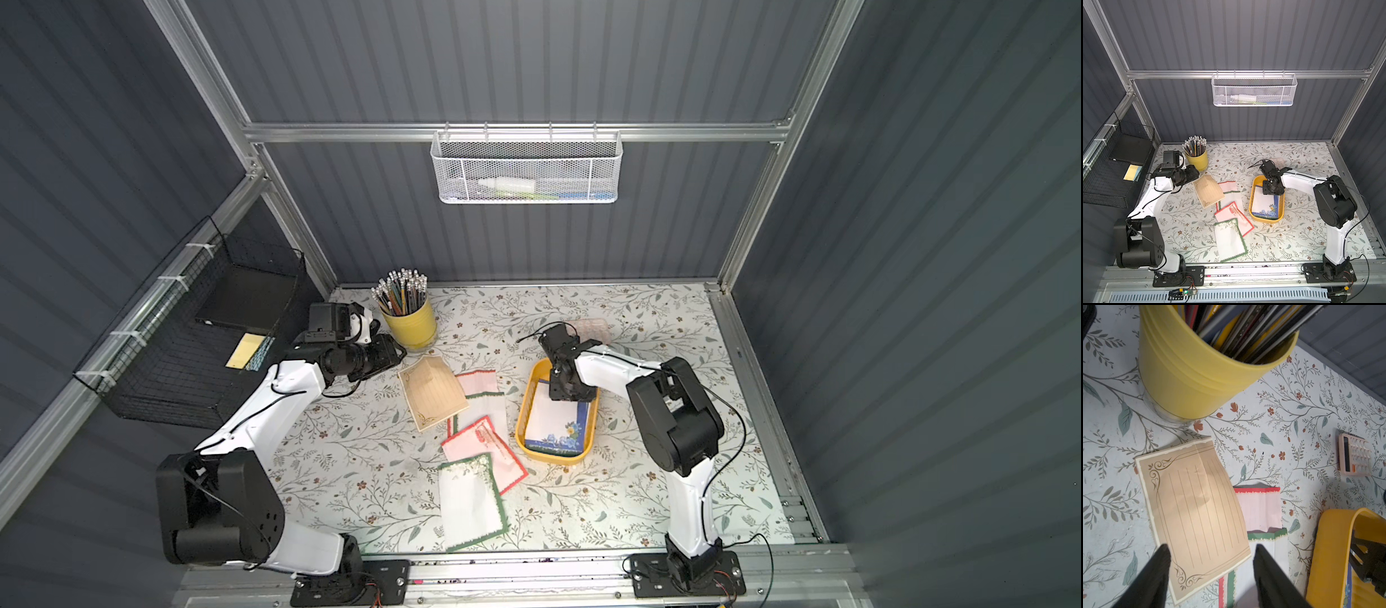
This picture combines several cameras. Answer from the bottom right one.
Operator question: is the tan sheet near (1196, 509) on the right of the gripper?
Answer:
No.
vertical offset, wrist-cam image, gripper line to the yellow pencil cup near (1191, 371)
Report lengths in inches. Digits only. Use signs: + is up.
Answer:
3.3
lateral offset of the pink calculator near (1354, 454) from the gripper fingers? Report lengths in inches. Digits only. Count right as positive.
Answer:
12.9
Where's the yellow pencil cup near (1191, 371) relative to the claw, left or right?
Answer:
left
